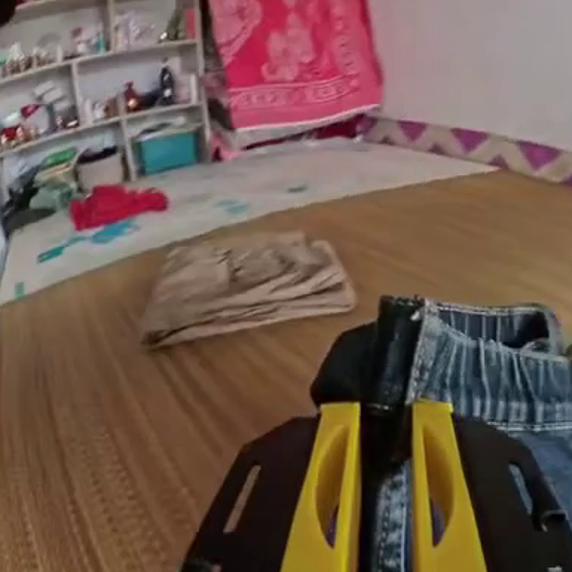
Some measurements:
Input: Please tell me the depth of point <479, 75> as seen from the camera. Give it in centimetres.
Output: About 198.6 cm from the camera.
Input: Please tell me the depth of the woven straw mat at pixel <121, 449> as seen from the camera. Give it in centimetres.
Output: About 54.5 cm from the camera.
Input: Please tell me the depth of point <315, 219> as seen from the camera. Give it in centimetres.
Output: About 134.5 cm from the camera.
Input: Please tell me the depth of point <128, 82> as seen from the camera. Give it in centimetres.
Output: About 250.6 cm from the camera.
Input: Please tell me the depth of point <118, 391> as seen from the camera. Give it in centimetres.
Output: About 66.6 cm from the camera.
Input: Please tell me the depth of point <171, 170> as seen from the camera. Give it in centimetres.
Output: About 264.6 cm from the camera.
